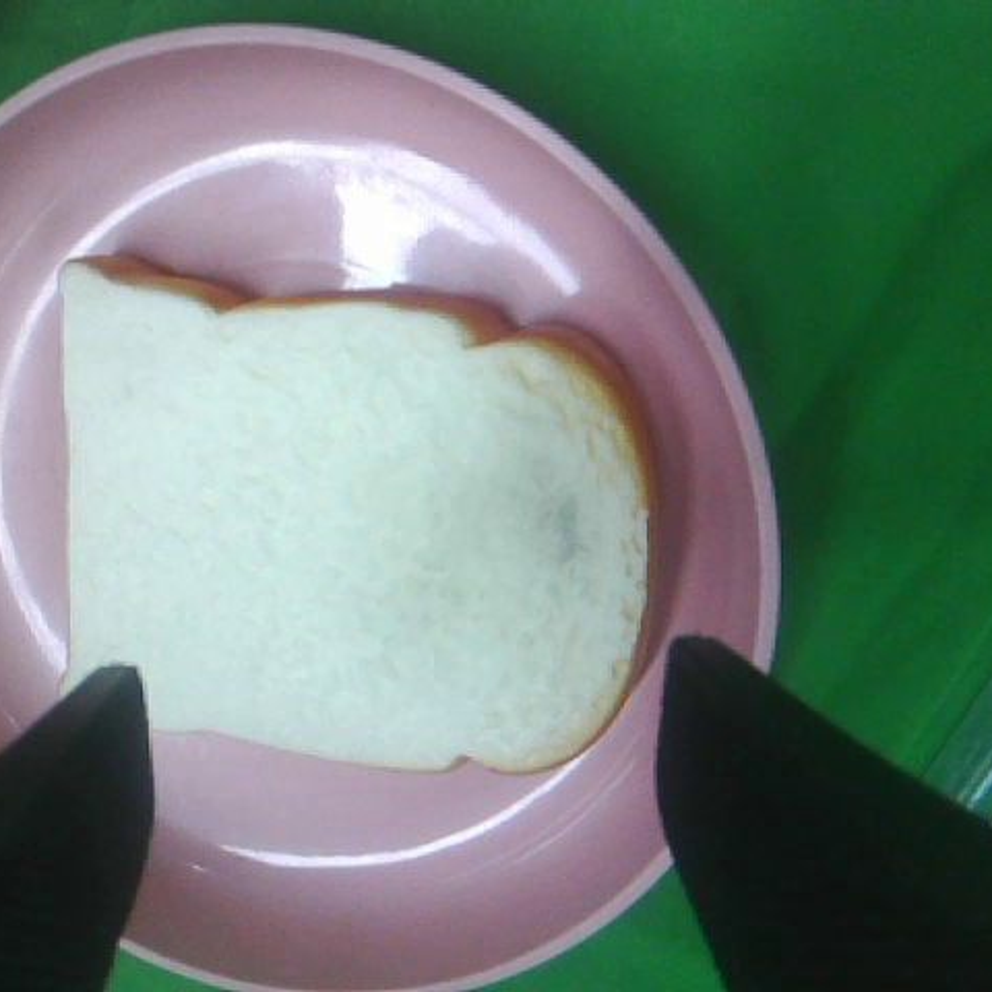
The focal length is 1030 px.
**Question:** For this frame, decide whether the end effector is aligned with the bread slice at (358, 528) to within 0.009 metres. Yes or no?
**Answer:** no

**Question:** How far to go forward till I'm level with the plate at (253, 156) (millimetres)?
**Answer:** 133

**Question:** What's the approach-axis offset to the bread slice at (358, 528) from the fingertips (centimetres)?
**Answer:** 10

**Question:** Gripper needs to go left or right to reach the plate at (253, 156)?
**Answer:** left

